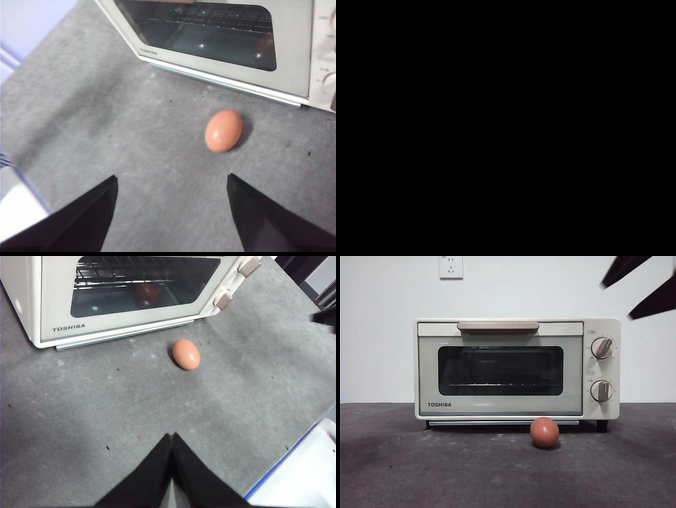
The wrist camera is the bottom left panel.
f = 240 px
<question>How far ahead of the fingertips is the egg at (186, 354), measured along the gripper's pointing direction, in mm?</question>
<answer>Something like 295 mm.</answer>
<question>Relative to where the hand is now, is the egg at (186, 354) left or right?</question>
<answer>Right, that's it.</answer>
